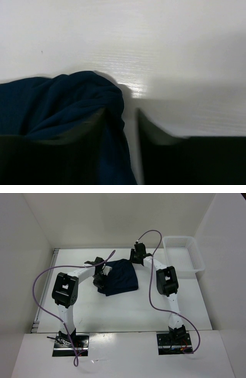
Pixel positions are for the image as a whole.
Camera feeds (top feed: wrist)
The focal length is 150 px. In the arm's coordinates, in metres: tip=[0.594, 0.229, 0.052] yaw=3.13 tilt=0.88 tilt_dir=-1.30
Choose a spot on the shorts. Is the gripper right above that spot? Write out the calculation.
Shorts: pixel (77, 100)
Going straight down, the gripper lands at: (129, 107)
Offset right in the image ≈ -0.059 m
Offset up in the image ≈ 0.007 m
Image right, in the arm's axes = (cos(yaw), sin(yaw)) = (cos(3.13), sin(3.13)) = (-1.000, 0.012)
Image up, in the arm's axes = (-sin(yaw), cos(yaw)) = (-0.012, -1.000)
Move = offset right × image right + offset up × image up = -0.059 × (-1.000, 0.012) + 0.007 × (-0.012, -1.000) = (0.059, -0.008) m
New position = tip + move = (0.594, 0.229) + (0.059, -0.008) = (0.653, 0.221) m
Distance to move = √(0.059² + (-0.008)²) = 0.060 m
Lined up (within 0.02 m)? 0.060 ≥ 0.02, so no
